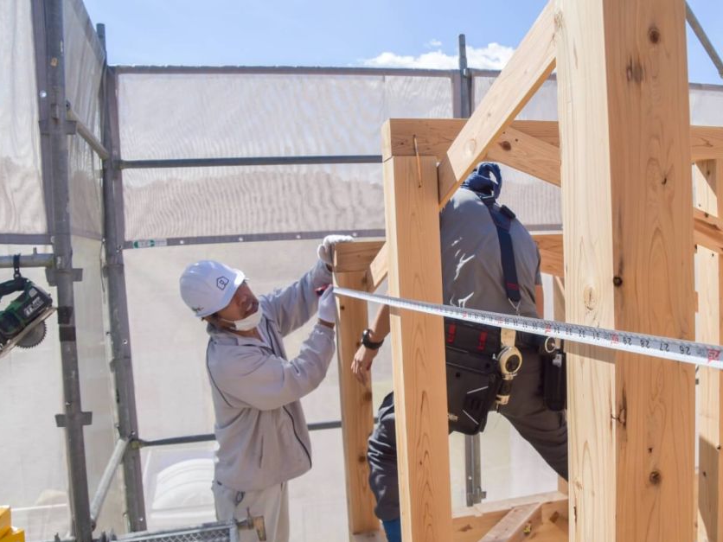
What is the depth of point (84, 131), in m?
3.291
